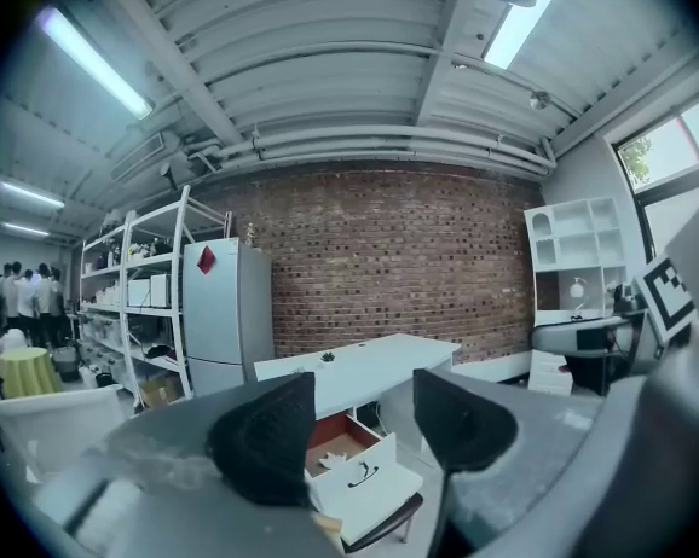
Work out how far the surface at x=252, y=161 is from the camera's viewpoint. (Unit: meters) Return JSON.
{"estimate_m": 1.53}
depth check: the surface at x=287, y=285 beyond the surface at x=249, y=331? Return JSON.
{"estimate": true}
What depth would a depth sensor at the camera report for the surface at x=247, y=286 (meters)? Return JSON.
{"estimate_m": 1.21}
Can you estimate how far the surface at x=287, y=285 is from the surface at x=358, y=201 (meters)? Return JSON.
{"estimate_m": 1.05}
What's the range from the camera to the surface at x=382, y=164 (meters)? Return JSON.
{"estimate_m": 1.69}
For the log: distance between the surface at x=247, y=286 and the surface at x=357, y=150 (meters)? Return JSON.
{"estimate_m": 1.57}
